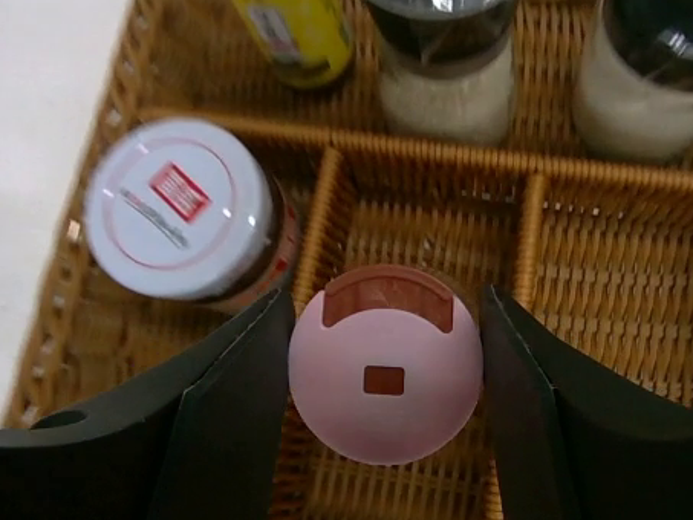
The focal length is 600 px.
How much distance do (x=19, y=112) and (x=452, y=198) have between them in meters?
0.249

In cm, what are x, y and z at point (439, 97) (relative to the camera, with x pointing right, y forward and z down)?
(3.6, 22.4, -6.2)

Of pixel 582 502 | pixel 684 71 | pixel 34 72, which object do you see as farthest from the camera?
pixel 34 72

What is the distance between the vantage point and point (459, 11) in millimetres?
161

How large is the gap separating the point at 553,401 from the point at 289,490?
0.196m

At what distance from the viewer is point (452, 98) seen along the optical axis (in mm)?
224

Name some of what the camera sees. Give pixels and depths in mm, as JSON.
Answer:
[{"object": "white-lidded jar", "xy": [178, 207], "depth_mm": 205}, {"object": "pink-lidded jar", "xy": [384, 389], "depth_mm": 142}, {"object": "yellow-label bottle", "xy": [282, 0], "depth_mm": 228}]

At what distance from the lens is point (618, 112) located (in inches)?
8.79

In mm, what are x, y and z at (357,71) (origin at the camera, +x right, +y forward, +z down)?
(6, 309, -98)

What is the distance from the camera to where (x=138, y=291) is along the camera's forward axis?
204 millimetres

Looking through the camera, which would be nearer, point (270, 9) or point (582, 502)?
point (582, 502)

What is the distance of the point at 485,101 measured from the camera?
23.3 cm

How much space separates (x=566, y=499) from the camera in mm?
66

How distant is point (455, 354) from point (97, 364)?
7.54 inches

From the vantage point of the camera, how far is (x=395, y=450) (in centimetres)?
14.2

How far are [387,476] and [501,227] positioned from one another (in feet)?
0.402

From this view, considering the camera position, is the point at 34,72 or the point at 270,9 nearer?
the point at 270,9

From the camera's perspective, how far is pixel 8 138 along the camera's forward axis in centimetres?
34.8
